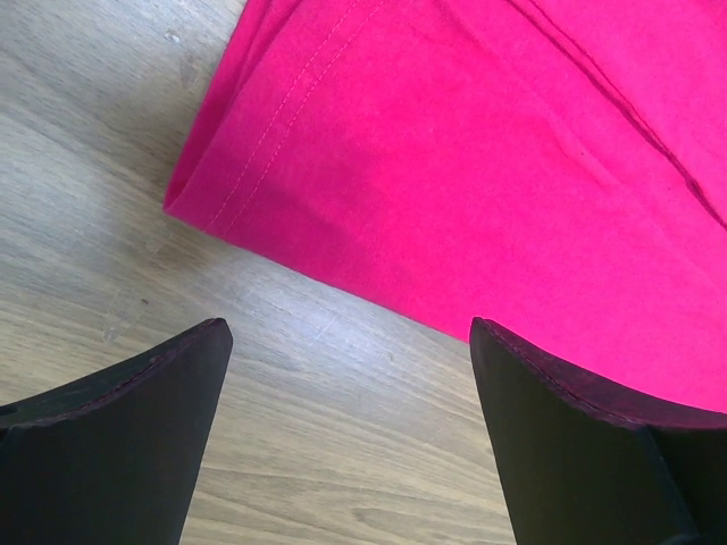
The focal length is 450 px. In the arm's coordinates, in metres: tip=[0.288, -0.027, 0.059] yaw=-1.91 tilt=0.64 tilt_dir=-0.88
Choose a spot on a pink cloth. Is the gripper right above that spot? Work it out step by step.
Pink cloth: at (511, 164)
Where the gripper would land: (312, 281)
Gap right in the image ≈ 0.095 m
Gap up in the image ≈ 0.046 m
Image right, in the arm's axes = (cos(yaw), sin(yaw)) = (cos(-1.91), sin(-1.91)) = (-0.333, -0.943)
Image up, in the arm's axes = (-sin(yaw), cos(yaw)) = (0.943, -0.333)
Move = gap right × image right + gap up × image up = 0.095 × (-0.333, -0.943) + 0.046 × (0.943, -0.333) = (0.012, -0.105) m
New position = tip + move = (0.288, -0.027) + (0.012, -0.105) = (0.300, -0.132) m
Length of the move = √(0.012² + (-0.105)²) = 0.106 m
Lined up (within 0.02 m)? 0.106 ≥ 0.02, so no
